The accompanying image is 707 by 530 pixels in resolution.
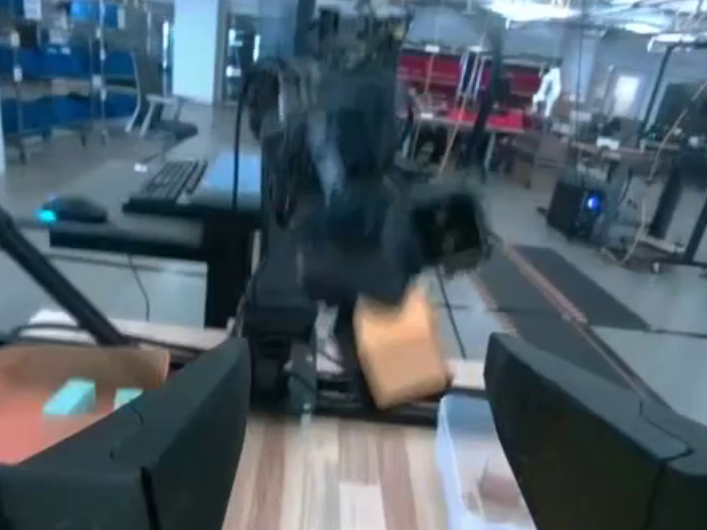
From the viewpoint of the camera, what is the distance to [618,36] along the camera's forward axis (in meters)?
4.668

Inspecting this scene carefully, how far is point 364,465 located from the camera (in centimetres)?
58.6

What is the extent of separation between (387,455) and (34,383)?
0.415 metres

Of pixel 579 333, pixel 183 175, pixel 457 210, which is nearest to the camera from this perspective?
pixel 457 210

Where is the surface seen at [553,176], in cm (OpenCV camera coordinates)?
(187.2, -82.9, 503.7)

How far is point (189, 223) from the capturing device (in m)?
1.050

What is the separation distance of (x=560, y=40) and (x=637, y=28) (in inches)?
24.52

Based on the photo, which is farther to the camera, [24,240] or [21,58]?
[21,58]

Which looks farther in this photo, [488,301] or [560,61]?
[560,61]

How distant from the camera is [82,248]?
933 mm

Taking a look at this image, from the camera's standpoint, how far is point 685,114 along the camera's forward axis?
4.688 m

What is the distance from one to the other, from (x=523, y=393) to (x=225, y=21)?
456.5 centimetres

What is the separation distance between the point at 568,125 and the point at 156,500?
536.2 cm

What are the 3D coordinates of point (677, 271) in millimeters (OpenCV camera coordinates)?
(2861, 58, 4793)

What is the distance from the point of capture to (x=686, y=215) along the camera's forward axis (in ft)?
15.891

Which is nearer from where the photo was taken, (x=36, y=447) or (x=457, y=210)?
(x=457, y=210)

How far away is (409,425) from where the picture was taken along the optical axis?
2.191ft

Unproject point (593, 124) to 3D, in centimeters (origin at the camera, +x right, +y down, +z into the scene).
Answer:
(215.1, -126.9, 483.5)

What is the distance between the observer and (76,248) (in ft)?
3.051

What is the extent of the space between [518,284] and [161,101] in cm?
312.9

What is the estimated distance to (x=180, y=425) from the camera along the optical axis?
2.72 inches

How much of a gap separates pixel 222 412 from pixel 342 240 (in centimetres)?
18.4

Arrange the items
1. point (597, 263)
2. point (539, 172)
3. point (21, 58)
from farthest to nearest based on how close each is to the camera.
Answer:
point (539, 172) → point (597, 263) → point (21, 58)
